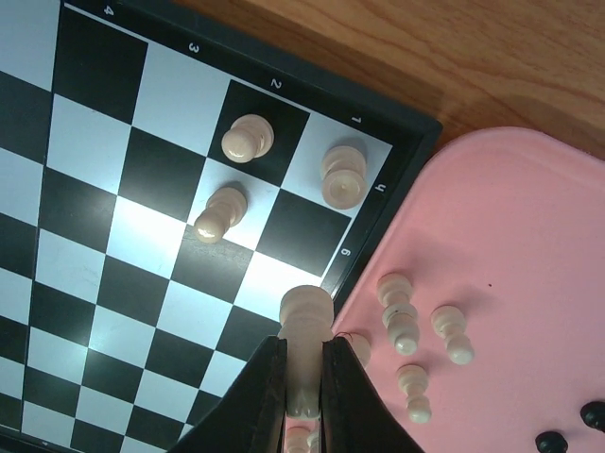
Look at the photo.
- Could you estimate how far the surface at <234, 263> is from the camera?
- Depth: 16.6 centimetres.
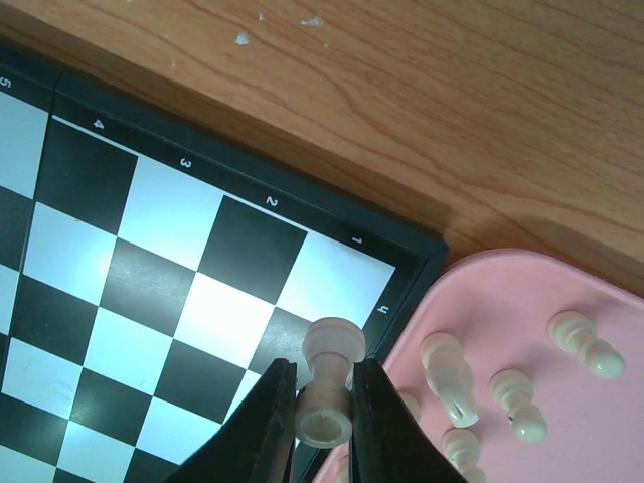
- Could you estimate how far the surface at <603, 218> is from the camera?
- Depth: 14.1 centimetres.
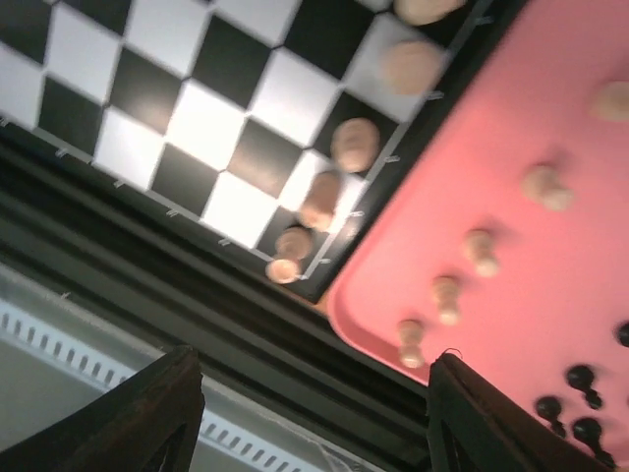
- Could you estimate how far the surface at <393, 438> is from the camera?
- Depth: 27.8 centimetres.
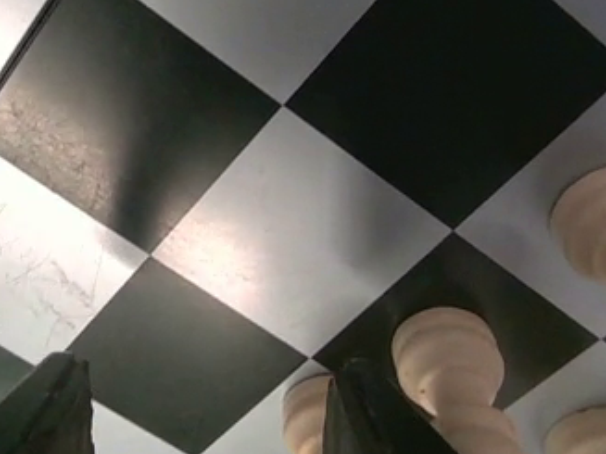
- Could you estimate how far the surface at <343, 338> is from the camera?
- Depth: 11.9 centimetres.
